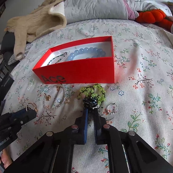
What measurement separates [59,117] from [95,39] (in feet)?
0.592

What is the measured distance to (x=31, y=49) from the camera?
54.1cm

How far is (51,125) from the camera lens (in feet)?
0.408

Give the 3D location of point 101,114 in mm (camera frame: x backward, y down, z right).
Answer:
(-118, 42, 22)

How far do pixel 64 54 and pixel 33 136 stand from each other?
0.204m

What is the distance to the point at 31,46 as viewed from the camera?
56.3cm

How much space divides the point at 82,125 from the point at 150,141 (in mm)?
101

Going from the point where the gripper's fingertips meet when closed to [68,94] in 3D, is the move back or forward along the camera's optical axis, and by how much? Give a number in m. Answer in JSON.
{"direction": "forward", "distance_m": 0.036}

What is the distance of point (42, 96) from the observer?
179 mm

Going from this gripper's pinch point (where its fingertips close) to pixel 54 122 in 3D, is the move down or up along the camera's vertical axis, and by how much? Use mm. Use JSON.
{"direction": "down", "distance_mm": 21}

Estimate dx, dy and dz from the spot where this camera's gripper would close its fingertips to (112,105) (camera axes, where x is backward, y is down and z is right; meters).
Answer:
(0.006, -0.012, 0.033)

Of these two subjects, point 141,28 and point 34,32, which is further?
point 34,32

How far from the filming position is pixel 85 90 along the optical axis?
5.60 inches

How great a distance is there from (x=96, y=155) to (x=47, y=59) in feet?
0.788

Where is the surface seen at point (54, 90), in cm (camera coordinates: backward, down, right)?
(-18.1, 0.9, -7.4)

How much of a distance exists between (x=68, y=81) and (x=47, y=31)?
605mm

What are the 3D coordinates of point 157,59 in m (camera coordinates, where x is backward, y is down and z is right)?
(-0.157, -0.081, 0.203)

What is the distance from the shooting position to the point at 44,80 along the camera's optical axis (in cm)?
19.3

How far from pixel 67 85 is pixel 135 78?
0.142 m

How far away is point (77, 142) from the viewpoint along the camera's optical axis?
0.060 meters

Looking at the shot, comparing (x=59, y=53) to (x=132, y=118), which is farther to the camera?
(x=59, y=53)

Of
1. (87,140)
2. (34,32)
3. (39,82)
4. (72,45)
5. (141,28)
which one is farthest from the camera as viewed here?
(34,32)

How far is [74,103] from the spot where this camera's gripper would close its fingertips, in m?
0.036

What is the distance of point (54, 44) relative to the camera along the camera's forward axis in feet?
1.352

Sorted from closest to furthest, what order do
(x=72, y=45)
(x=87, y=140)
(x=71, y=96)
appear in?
(x=87, y=140), (x=71, y=96), (x=72, y=45)

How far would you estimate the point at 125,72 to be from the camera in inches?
6.03
